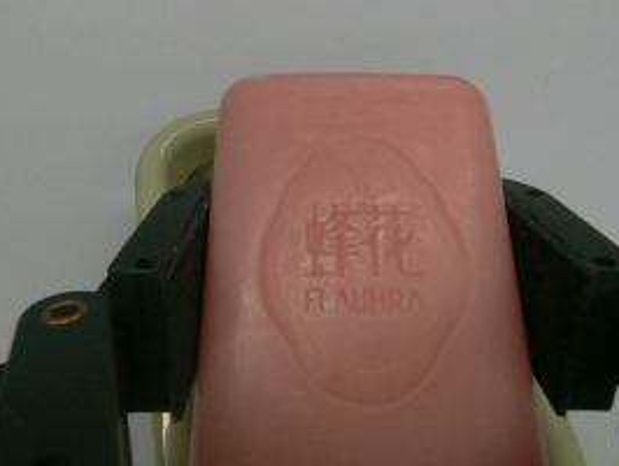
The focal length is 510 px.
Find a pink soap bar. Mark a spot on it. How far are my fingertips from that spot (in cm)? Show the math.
Where the fingertips would meet: pixel (343, 215), depth ≈ 11.2 cm
Pink soap bar: pixel (364, 369), depth ≈ 6.5 cm
Forward = object depth − fingertip depth = 6.5 − 11.2 = -4.7 cm
Right of the fingertips ≈ -0.2 cm
Down from the fingertips ≈ 1.7 cm
Total distance = √(forward² + right² + down²) = √((-4.7)² + (-0.2)² + 1.7²) = 5.0 cm
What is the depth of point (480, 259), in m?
0.07
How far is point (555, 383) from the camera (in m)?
0.07
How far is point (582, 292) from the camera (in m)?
0.06
